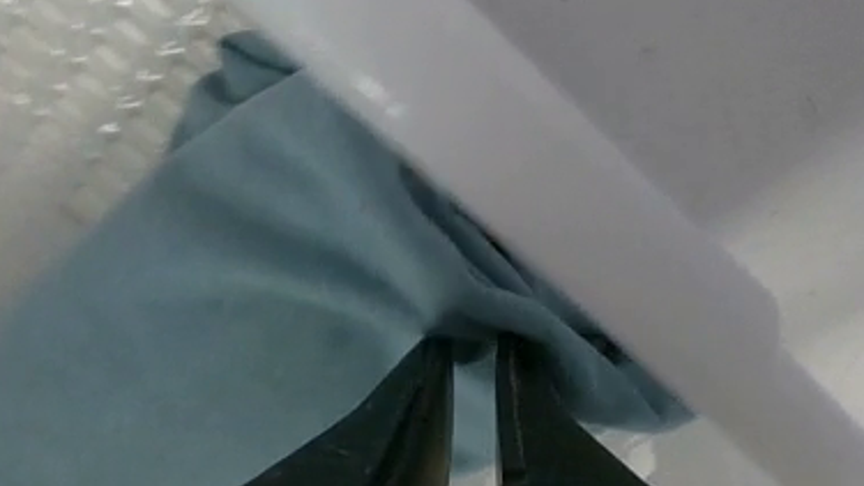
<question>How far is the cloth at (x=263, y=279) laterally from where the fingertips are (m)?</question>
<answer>Left by 0.043 m</answer>
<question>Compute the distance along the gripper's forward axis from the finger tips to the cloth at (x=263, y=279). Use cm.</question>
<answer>2.9 cm</answer>
